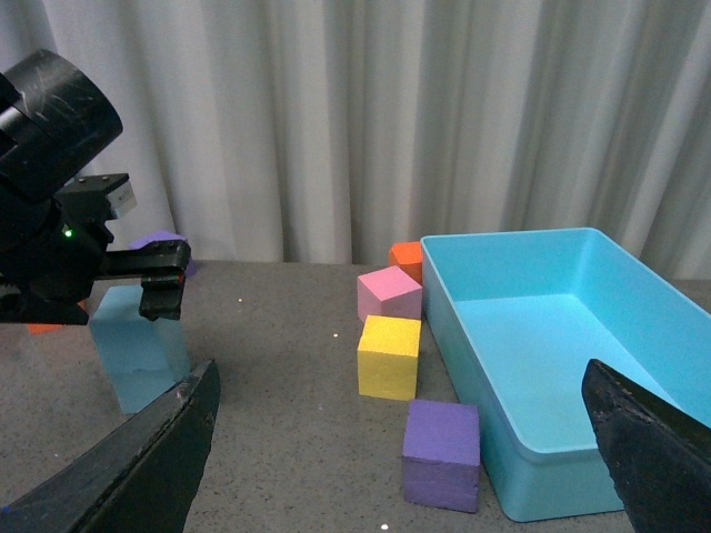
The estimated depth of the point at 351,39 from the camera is 0.583 metres.
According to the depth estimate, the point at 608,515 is 0.345 metres from the camera.
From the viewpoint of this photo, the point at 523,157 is 0.633 metres away.
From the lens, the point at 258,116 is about 0.609 metres away.
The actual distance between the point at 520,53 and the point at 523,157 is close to 0.143 metres.
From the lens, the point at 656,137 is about 0.600 metres away.
